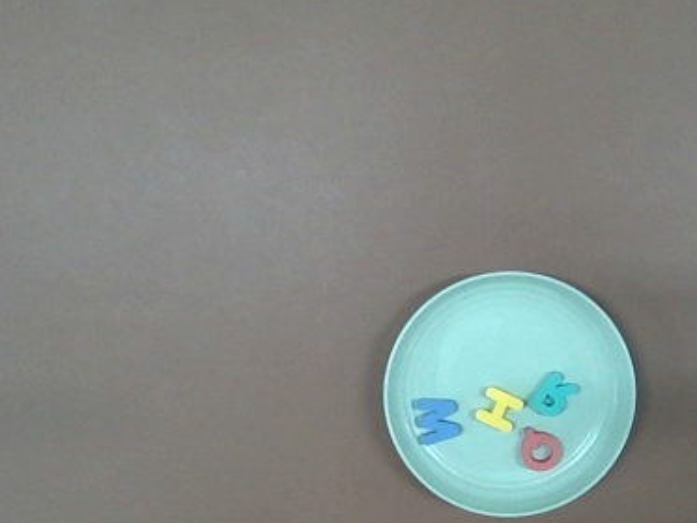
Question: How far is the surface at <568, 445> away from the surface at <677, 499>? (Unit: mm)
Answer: 104 mm

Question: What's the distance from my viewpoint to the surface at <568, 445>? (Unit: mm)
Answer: 569 mm

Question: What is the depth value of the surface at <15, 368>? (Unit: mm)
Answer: 640 mm

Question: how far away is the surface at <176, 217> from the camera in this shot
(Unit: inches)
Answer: 24.2 in

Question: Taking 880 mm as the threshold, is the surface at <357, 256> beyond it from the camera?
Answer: No

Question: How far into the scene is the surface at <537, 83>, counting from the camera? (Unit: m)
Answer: 0.570 m

